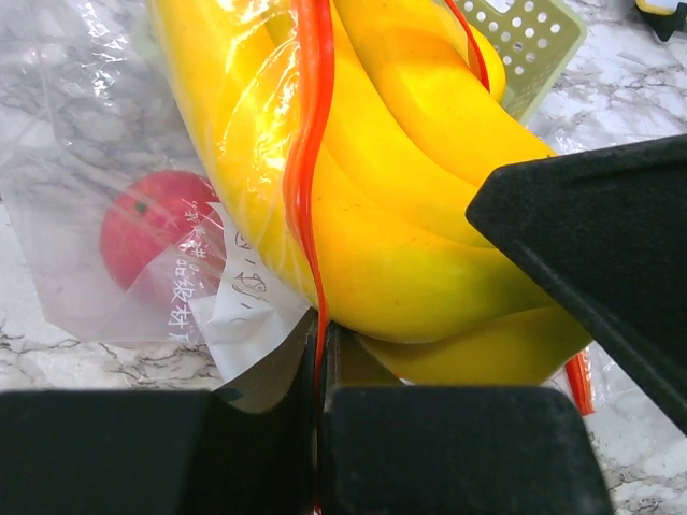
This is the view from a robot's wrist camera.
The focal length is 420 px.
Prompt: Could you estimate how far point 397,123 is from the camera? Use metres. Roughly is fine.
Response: 0.14 m.

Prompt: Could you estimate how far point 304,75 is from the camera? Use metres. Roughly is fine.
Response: 0.11 m.

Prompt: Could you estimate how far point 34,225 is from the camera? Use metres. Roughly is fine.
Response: 0.26 m.

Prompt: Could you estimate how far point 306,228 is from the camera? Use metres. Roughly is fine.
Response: 0.11 m.

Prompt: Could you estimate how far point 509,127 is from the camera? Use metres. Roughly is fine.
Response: 0.14 m.

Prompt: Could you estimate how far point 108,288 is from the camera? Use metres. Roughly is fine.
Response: 0.26 m.

